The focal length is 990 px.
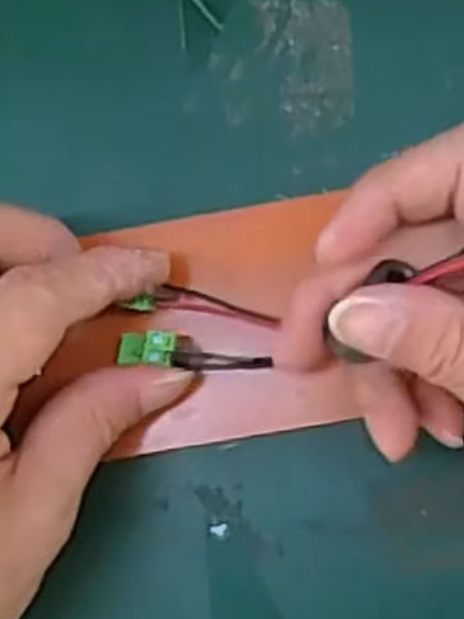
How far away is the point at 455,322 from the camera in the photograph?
24.0 centimetres

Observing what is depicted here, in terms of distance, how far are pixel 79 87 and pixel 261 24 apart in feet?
0.20

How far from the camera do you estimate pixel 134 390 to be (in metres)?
0.30

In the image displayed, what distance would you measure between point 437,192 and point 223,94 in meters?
0.11

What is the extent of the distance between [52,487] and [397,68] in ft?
0.56

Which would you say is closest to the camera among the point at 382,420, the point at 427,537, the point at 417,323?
the point at 417,323

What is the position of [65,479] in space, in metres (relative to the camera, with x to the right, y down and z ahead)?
(-0.046, 0.048, 0.278)

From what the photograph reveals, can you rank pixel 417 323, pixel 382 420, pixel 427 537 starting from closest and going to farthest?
pixel 417 323, pixel 382 420, pixel 427 537

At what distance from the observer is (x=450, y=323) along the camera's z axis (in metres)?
0.24

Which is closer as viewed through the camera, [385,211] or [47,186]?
[385,211]

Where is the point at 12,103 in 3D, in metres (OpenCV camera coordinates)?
(-0.070, -0.066, 0.341)

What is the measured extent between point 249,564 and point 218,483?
2.9 cm

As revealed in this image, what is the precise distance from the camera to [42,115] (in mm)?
339

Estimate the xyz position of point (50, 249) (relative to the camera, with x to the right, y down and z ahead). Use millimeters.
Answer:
(-51, -16, 290)

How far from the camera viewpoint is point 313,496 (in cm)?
31.7

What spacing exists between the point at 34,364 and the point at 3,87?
118 mm

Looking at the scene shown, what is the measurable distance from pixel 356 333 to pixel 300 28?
0.434ft

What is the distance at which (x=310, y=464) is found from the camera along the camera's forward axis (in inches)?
12.49

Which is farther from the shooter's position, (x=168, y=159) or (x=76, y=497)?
(x=168, y=159)

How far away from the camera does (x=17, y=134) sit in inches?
13.36

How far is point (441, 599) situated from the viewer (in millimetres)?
311

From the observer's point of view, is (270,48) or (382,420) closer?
(382,420)

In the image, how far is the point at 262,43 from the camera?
0.33 metres
